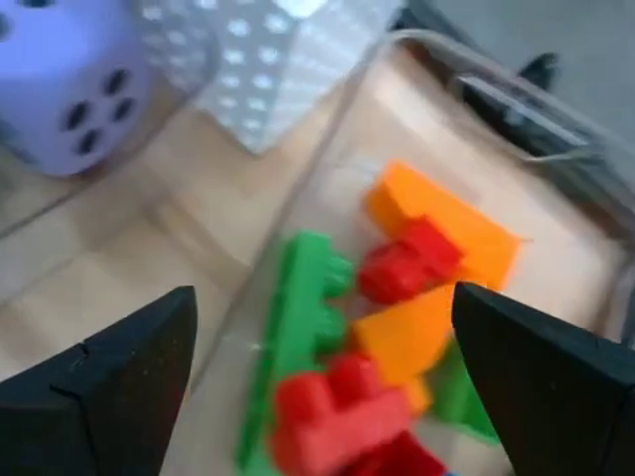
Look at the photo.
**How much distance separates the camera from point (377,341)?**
23.0 cm

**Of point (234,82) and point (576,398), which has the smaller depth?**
Point (576,398)

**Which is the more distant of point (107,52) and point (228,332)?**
Point (228,332)

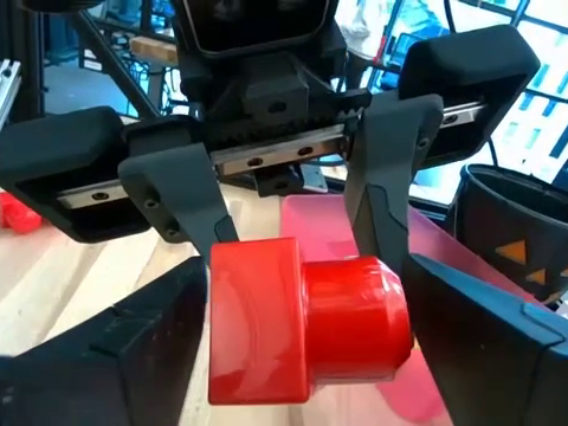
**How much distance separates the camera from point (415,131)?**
12.8 cm

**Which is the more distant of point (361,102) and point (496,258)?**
Point (496,258)

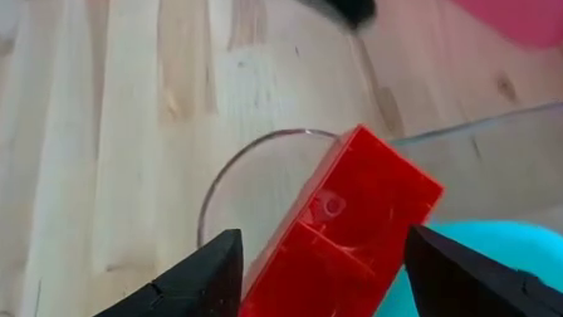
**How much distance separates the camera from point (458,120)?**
22.5 cm

